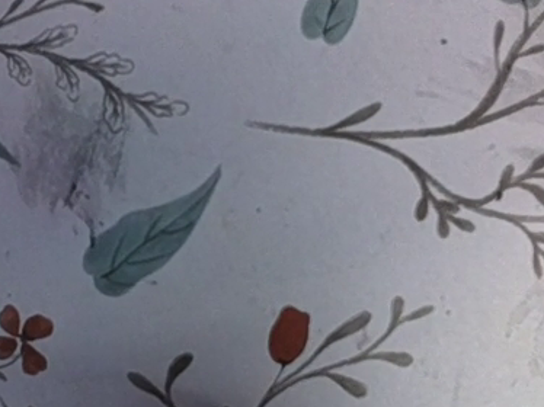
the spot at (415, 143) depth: 93 millimeters.
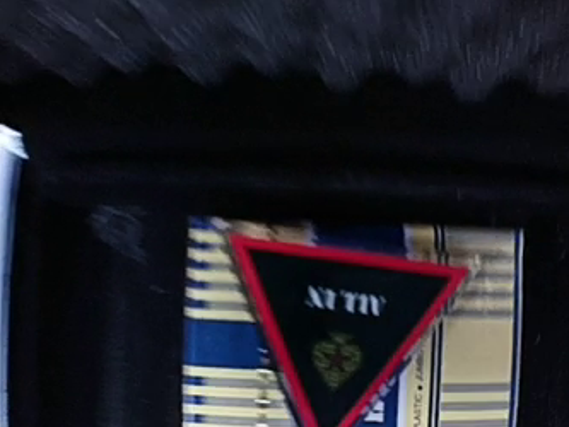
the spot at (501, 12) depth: 92 millimeters.
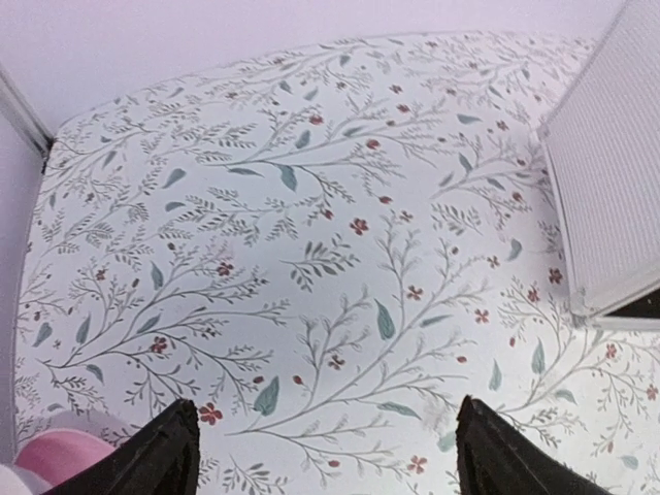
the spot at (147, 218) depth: 337 millimeters.
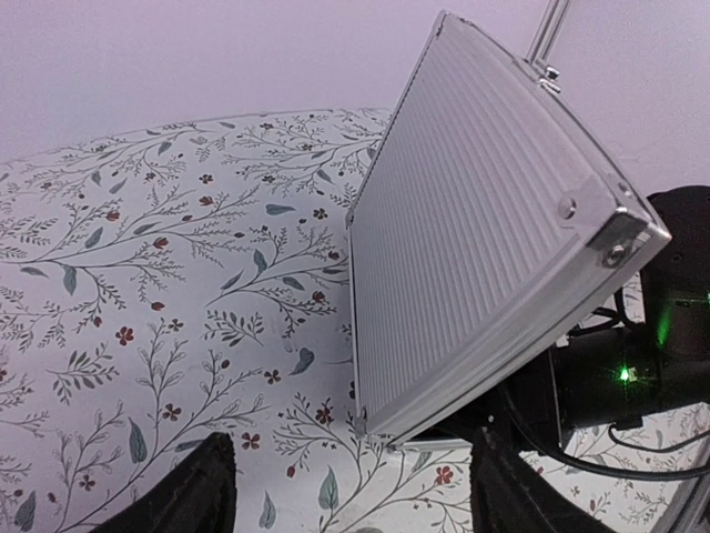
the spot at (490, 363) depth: 142 millimeters.
